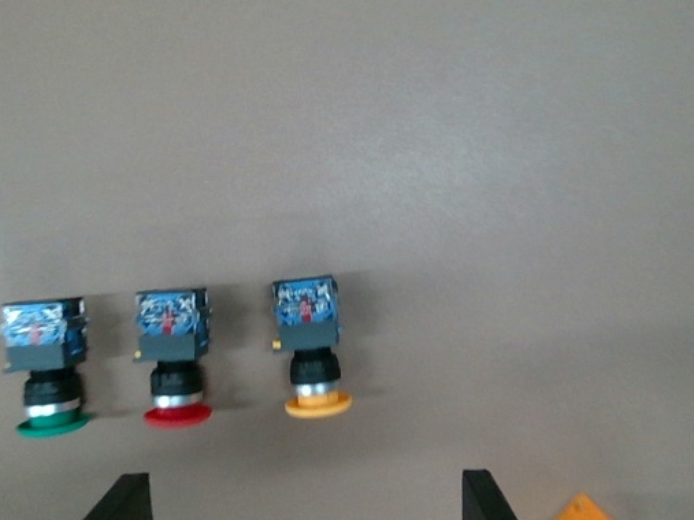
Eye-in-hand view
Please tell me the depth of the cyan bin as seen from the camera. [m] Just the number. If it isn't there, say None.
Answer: None
Depth to the spot at (301, 335), please. [m] Just the number.
Answer: 0.294
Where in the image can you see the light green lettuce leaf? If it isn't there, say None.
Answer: None
Give me the depth of the spot at (657, 323). [m] Just the number.
Answer: 0.319
